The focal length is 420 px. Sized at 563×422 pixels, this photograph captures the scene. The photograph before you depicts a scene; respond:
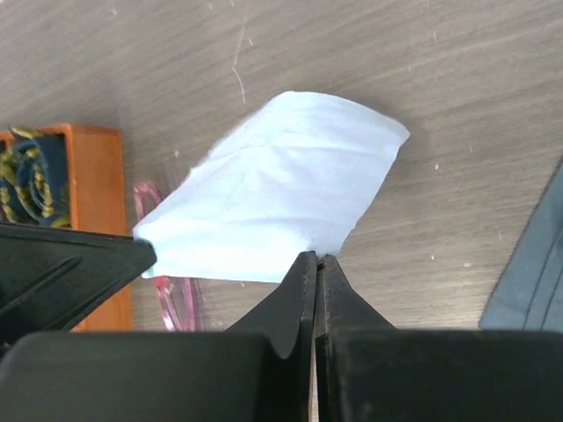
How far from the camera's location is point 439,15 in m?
0.242

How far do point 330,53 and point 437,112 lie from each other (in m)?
0.084

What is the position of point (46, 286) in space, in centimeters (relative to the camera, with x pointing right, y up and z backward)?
(-10.3, -3.4, -19.4)

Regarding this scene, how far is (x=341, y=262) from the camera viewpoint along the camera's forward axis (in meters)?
0.288

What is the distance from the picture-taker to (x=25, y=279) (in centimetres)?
18.9

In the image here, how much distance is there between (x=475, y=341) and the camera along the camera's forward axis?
0.032 m

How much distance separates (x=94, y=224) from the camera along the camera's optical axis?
37.1 cm

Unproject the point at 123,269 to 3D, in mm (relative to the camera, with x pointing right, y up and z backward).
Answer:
(-77, -29, -214)

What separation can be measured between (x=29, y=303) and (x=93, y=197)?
194 millimetres

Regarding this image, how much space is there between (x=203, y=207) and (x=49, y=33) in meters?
0.349

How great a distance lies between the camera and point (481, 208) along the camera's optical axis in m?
0.239

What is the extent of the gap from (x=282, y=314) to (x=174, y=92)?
30.0cm

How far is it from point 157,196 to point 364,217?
0.187 meters

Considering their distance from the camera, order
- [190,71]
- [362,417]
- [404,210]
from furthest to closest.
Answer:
[190,71]
[404,210]
[362,417]

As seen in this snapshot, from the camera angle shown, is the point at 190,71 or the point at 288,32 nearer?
the point at 288,32

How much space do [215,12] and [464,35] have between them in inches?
7.37

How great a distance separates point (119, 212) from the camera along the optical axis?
389 millimetres

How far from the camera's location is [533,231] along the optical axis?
0.731 feet

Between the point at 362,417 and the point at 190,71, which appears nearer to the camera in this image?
the point at 362,417

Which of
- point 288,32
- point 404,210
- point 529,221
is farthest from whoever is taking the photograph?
point 288,32

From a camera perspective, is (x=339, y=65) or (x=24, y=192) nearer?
(x=339, y=65)

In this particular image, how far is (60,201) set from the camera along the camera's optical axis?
0.348 m

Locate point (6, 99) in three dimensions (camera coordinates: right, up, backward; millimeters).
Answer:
(-291, 119, -472)
